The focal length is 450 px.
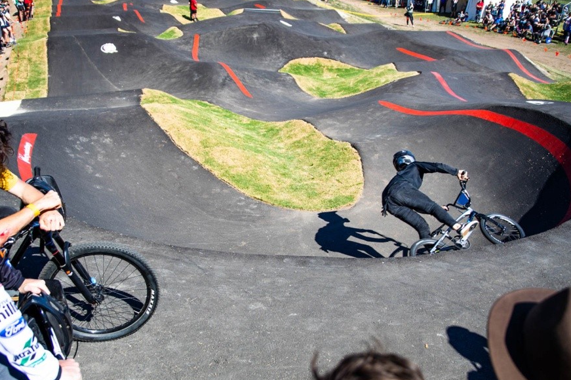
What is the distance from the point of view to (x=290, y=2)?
131ft

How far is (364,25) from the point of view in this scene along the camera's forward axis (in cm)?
3355

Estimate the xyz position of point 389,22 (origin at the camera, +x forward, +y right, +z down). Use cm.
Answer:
(4057, 929, -1505)

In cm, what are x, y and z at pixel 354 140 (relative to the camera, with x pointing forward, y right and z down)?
(1393, 214, -153)

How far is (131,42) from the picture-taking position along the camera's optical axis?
71.1 feet

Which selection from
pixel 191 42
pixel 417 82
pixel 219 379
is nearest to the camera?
pixel 219 379

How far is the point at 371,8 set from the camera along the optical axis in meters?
48.6

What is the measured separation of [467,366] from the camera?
428cm

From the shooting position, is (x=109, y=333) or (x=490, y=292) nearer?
(x=109, y=333)

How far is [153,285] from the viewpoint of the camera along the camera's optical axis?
13.9 feet

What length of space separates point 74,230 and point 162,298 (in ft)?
6.50

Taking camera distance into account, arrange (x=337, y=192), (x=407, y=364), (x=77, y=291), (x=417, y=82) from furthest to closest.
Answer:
(x=417, y=82) → (x=337, y=192) → (x=77, y=291) → (x=407, y=364)

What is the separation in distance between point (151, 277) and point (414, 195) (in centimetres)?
477

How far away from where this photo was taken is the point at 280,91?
67.9ft

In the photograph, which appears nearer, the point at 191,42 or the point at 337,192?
the point at 337,192

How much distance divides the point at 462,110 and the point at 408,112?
1.97 meters

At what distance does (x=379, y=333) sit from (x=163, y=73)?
60.6 feet

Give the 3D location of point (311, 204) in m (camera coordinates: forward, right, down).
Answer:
(11.22, 0.65, 0.37)

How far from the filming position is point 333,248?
9.34 meters

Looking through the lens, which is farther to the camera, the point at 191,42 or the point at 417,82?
the point at 191,42

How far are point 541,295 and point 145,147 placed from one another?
1058 cm

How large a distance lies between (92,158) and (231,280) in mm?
6616

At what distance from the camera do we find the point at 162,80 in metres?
20.1
